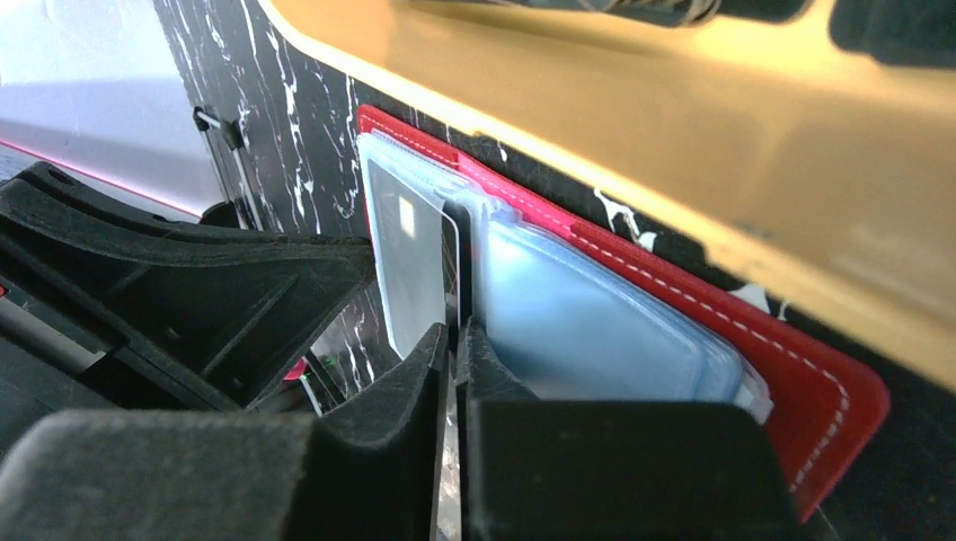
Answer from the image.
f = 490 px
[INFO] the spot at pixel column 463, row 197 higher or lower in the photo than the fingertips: higher
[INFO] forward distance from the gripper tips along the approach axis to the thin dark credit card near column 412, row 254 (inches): 1.0
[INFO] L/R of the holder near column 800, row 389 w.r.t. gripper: right
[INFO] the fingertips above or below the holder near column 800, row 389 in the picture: above
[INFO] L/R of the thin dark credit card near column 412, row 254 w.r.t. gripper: left
